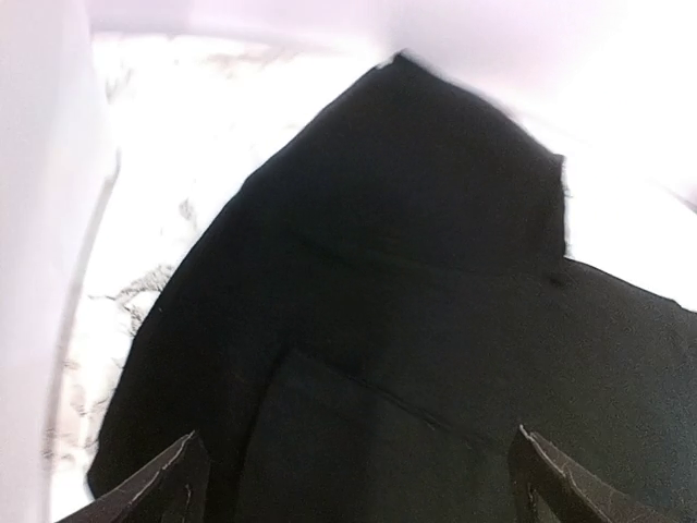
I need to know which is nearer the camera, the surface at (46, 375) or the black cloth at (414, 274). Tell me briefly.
Pretty sure it's the surface at (46, 375).
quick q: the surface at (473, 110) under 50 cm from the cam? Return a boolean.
true
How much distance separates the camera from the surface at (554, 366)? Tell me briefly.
Approximately 24.1 cm.
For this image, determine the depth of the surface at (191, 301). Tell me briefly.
Around 19.3 cm.
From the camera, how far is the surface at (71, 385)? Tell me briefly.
The surface at (71, 385) sits about 16.1 cm away.
